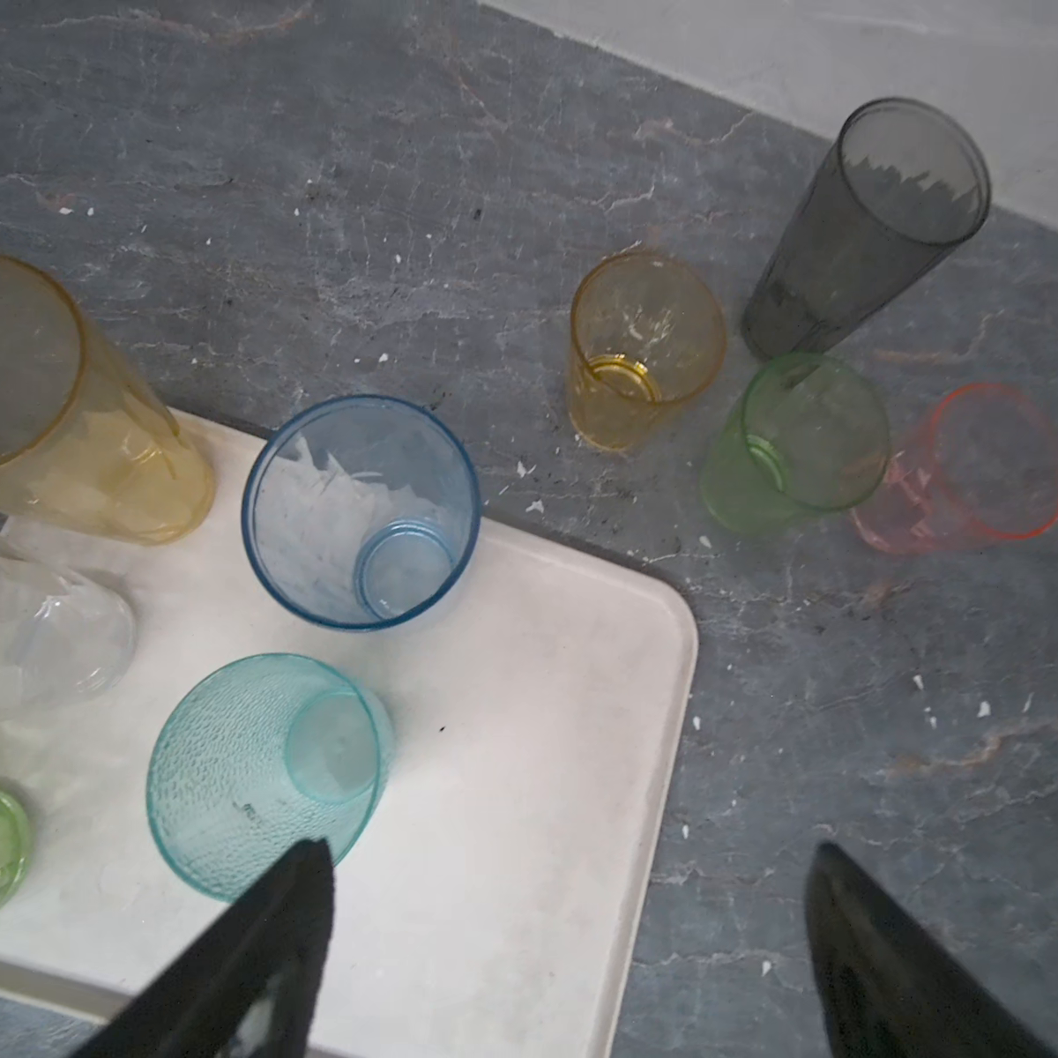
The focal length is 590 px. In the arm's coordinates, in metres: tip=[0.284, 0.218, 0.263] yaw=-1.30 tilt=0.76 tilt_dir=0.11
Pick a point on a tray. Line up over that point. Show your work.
Tray: at (532, 685)
Spot straight below the gripper: (512, 759)
Error right in the image: about 0.009 m
Error up in the image: about 0.038 m
Image right, in the arm's axes = (cos(yaw), sin(yaw)) = (cos(-1.30), sin(-1.30)) = (0.267, -0.964)
Image up, in the arm's axes = (-sin(yaw), cos(yaw)) = (0.964, 0.267)
Move = error right * image right + error up * image up = 0.009 * (0.267, -0.964) + 0.038 * (0.964, 0.267) = (0.039, 0.001) m
New position = tip + move = (0.284, 0.218) + (0.039, 0.001) = (0.323, 0.219) m
Distance to move = sqrt(0.039^2 + 0.001^2) = 0.039 m
Lined up before moving (within 0.02 m)? 0.039 >= 0.02, so no
